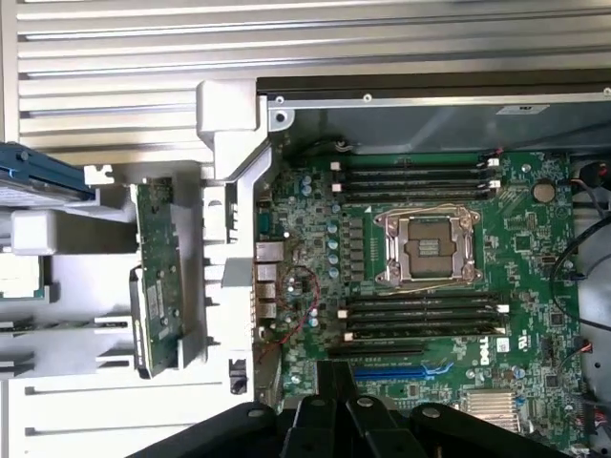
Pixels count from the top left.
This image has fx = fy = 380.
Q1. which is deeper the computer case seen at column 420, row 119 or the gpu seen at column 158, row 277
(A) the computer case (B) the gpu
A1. B

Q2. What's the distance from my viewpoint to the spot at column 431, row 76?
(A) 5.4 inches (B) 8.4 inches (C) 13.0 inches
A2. B

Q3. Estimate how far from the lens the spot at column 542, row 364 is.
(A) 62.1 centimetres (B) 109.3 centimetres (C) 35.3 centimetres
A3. C

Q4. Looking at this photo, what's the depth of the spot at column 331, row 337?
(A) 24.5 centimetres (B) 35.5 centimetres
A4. B

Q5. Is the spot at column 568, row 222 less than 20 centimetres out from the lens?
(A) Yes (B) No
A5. B

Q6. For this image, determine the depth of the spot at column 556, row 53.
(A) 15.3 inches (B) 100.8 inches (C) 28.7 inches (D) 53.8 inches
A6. A

